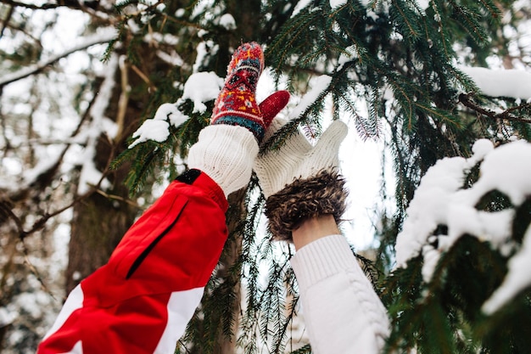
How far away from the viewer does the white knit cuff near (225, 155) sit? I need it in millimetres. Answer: Its depth is about 702 mm.
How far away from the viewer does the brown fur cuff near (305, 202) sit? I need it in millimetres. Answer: Its depth is about 650 mm.
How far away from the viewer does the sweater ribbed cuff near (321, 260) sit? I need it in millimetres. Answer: Its depth is about 588 mm.
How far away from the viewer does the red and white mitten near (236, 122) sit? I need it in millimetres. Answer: Its depth is about 751 mm.
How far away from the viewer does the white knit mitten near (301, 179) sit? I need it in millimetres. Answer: Its depth is about 684 mm.
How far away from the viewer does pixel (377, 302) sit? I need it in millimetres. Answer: Its depth is about 528 mm.
